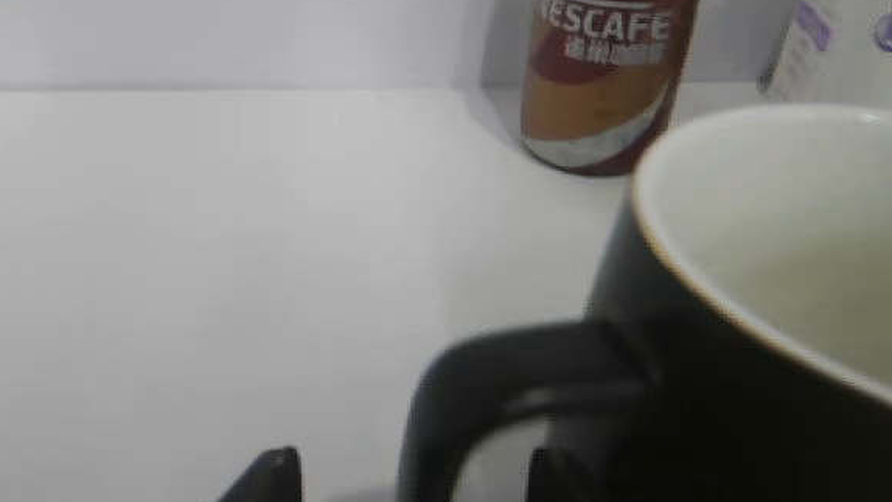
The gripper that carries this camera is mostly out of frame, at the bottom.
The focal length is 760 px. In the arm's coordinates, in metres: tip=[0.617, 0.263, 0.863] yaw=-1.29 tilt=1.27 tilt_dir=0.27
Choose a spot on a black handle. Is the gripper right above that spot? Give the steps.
Black handle: pixel (493, 383)
Going straight down, the gripper lands at: (409, 500)
Offset right in the picture ≈ 0.009 m
Offset up in the picture ≈ -0.002 m
Picture right, in the arm's axes = (cos(yaw), sin(yaw)) = (cos(-1.29), sin(-1.29)) = (0.277, -0.961)
Picture up, in the arm's axes = (-sin(yaw), cos(yaw)) = (0.961, 0.277)
Move = offset right × picture right + offset up × picture up = 0.009 × (0.277, -0.961) + (-0.002) × (0.961, 0.277) = (0.001, -0.009) m
Target = tip + move = (0.617, 0.263) + (0.001, -0.009) = (0.618, 0.254) m
Length of the move = √(0.001² + (-0.009)²) = 0.009 m
Lined up (within 0.02 m)? 0.009 < 0.02, so yes
